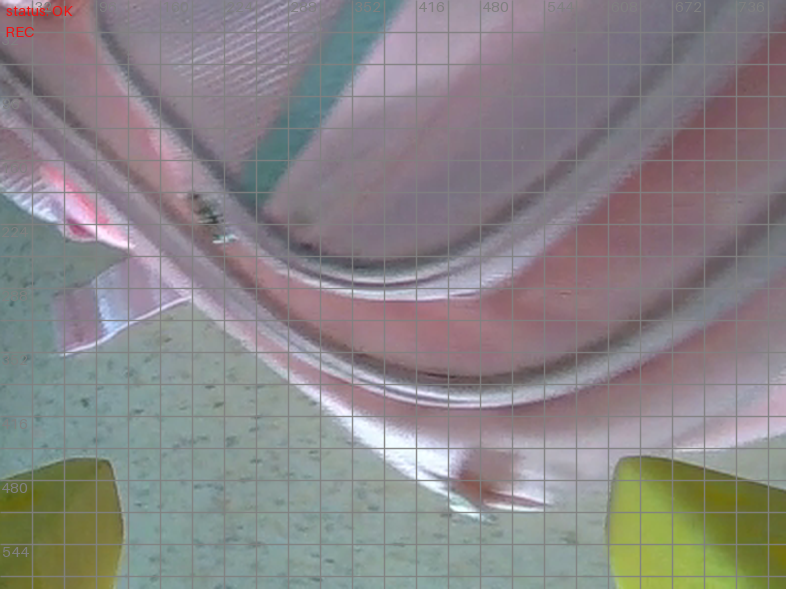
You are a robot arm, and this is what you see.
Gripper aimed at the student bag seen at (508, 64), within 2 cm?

no

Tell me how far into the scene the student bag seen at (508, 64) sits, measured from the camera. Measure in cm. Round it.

14 cm

